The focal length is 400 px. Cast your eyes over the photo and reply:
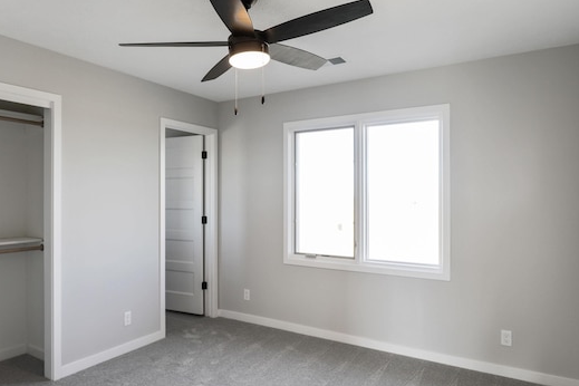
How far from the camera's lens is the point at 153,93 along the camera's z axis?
156 inches

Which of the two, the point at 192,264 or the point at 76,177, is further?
the point at 192,264

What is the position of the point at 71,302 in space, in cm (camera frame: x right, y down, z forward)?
(-179, 91, 320)

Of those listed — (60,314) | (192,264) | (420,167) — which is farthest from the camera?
(192,264)

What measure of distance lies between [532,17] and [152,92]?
3.18 m

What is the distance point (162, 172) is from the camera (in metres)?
4.04

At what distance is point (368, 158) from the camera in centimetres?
402

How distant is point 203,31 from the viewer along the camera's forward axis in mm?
2752

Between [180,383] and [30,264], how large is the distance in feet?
6.20

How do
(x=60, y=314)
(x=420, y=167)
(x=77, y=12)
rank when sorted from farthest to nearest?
(x=420, y=167), (x=60, y=314), (x=77, y=12)

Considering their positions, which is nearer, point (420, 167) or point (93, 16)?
point (93, 16)

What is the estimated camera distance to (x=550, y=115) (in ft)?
10.6

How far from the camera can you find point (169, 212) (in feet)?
16.6

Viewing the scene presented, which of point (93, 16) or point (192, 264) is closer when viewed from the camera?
point (93, 16)

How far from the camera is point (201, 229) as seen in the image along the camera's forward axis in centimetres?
482

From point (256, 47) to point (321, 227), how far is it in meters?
2.57

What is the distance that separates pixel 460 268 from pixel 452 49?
1.79 metres

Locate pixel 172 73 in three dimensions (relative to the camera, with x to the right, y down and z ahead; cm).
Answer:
(-108, -111, 366)

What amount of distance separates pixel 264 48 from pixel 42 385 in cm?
296

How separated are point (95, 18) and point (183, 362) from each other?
2783 millimetres

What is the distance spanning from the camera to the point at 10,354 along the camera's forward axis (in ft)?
11.5

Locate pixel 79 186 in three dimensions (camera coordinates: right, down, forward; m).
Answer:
(-1.75, -0.05, 3.26)

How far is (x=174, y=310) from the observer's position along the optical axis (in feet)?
16.4
